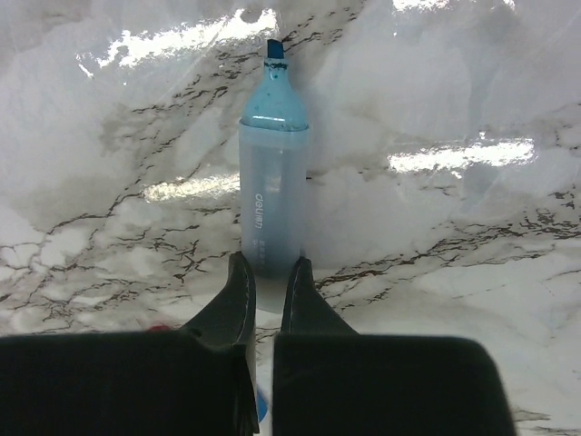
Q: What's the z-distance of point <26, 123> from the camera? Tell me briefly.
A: Somewhere near 13.6 cm.
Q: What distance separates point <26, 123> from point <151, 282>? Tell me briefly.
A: ~8.2 cm
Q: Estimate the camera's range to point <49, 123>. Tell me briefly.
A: The camera is 13.5 cm from point <49, 123>.
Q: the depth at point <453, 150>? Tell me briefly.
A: Around 12.2 cm.
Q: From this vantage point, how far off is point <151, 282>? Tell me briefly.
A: Looks like 16.9 cm.
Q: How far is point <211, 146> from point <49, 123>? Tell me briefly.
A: Straight line: 6.4 cm.
